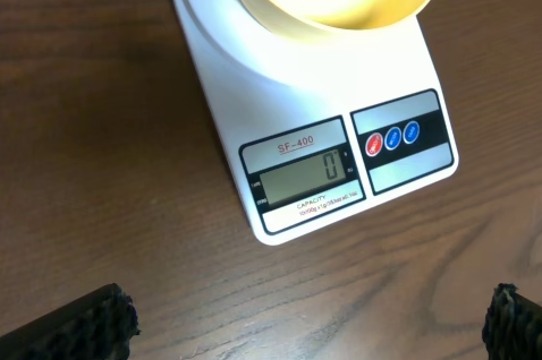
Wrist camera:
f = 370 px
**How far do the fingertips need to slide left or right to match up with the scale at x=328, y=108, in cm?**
right by 1.0 cm

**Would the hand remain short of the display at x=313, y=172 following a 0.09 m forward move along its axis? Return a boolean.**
true

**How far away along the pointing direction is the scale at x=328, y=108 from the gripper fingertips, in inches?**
approximately 6.0 in

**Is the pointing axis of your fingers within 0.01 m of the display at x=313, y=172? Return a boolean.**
false

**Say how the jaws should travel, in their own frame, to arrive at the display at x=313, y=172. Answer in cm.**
right by 0.1 cm, down by 2.1 cm, forward by 13.2 cm

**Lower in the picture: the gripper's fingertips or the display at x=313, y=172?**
the gripper's fingertips

